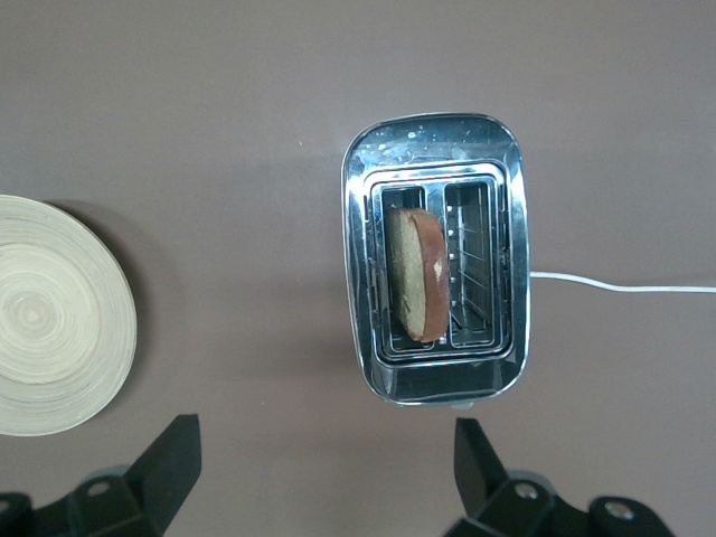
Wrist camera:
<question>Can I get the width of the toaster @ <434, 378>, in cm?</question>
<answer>15.3 cm</answer>
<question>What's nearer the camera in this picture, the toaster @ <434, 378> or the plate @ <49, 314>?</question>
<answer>The toaster</answer>
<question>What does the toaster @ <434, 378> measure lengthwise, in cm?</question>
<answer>24.7 cm</answer>
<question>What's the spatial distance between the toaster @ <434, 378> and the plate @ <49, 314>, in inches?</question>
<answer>19.6 in</answer>
